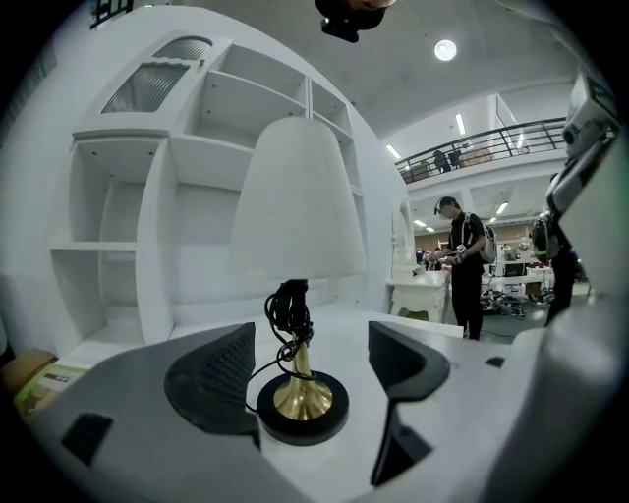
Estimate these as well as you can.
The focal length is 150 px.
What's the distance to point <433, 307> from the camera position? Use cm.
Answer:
94.0 centimeters
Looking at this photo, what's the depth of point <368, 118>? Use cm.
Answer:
361.4 centimeters
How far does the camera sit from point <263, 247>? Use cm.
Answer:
10.9 centimeters
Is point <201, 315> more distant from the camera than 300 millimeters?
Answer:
Yes
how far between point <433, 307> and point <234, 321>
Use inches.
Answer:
52.4 inches
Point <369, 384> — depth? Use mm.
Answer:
201 millimeters
